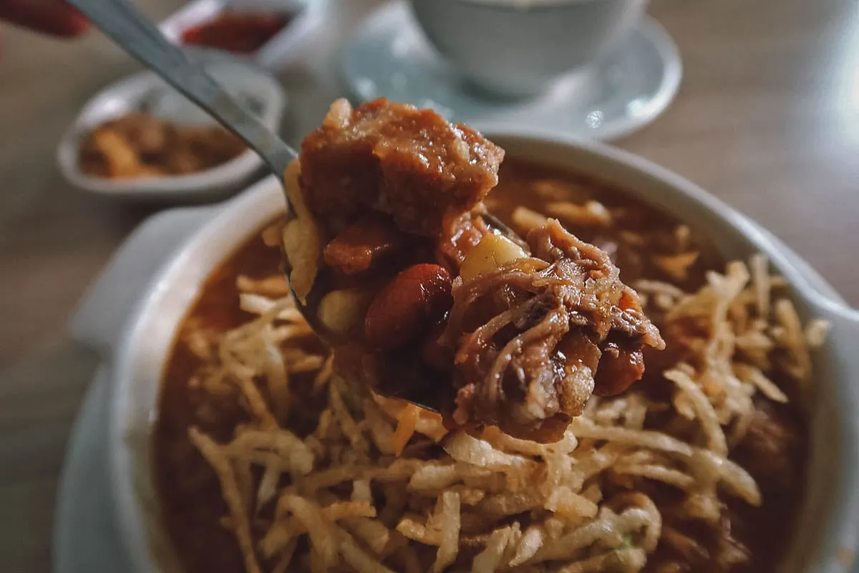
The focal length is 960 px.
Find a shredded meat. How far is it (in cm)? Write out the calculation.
Location: (545, 336)
Edge pixels: (452, 419), (618, 270)
Size in the image = √((618 - 452)² + (419 - 270)²) = 223 px
Physical size ≈ 4.0 cm
Distance = focal length · physical size / size in the image = 960 · 4.0 / 223 = 17.2 cm
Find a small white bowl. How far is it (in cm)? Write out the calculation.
Location: (179, 112)
Edge pixels: (59, 160), (285, 106)
Size in the image = √((285 - 59)² + (160 - 106)²) = 232 px
Physical size ≈ 7.9 cm
Distance = focal length · physical size / size in the image = 960 · 7.9 / 232 = 32.7 cm
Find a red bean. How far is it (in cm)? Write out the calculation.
Location: (408, 306)
Edge pixels: (368, 341), (447, 271)
Size in the image = √((447 - 368)² + (341 - 271)²) = 106 px
Physical size ≈ 2.1 cm
Distance = focal length · physical size / size in the image = 960 · 2.1 / 106 = 19.0 cm
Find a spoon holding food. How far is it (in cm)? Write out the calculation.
Location: (450, 278)
Edge pixels: (301, 156), (613, 393)
Size in the image = √((613 - 301)² + (393 - 156)²) = 392 px
Physical size ≈ 7.7 cm
Distance = focal length · physical size / size in the image = 960 · 7.7 / 392 = 18.9 cm
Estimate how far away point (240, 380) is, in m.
0.217
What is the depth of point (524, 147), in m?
0.253
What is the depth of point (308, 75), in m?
0.358
